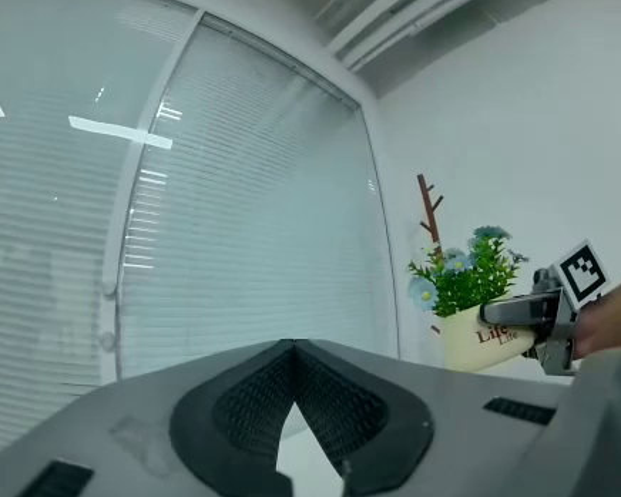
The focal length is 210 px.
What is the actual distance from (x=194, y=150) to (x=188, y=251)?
0.874ft

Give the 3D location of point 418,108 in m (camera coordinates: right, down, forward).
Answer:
(0.718, -0.888, 1.177)

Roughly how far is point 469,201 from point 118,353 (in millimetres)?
1417

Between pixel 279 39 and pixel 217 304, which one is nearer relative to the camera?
pixel 217 304

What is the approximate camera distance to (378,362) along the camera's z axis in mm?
85

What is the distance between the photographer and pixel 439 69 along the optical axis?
1.05m

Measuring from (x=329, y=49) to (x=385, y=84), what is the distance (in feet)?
1.72

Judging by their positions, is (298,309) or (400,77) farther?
(400,77)

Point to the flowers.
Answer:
(466, 276)

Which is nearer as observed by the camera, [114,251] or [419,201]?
[114,251]

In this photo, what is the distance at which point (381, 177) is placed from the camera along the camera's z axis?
108.6cm

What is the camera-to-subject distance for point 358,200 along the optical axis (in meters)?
0.92

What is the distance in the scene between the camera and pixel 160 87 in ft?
1.34

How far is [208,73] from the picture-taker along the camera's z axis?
522 mm

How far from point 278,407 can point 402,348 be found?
1015mm

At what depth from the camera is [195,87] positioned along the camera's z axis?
487 millimetres

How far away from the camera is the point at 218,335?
0.45 metres

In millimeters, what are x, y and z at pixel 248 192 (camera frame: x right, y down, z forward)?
(-170, -154, 564)
